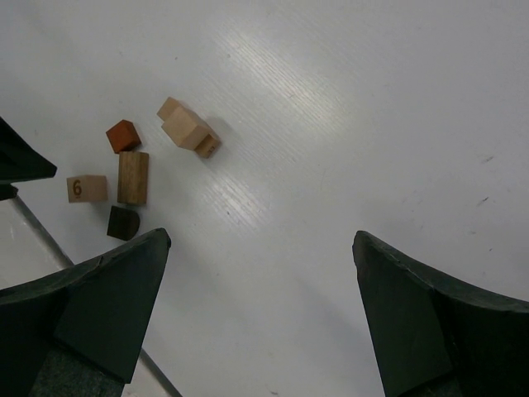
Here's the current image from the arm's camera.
**Question:** Based on the image, is the dark brown block seen at (124, 221) more than 5.5 centimeters across?
**Answer:** no

**Question:** On the screen, which way vertically is the reddish-brown block seen at (124, 138) from the dark brown block seen at (124, 221)? Up or down?
**Answer:** up

**Question:** In terms of width, is the reddish-brown block seen at (124, 138) larger than 7 centimeters?
**Answer:** no

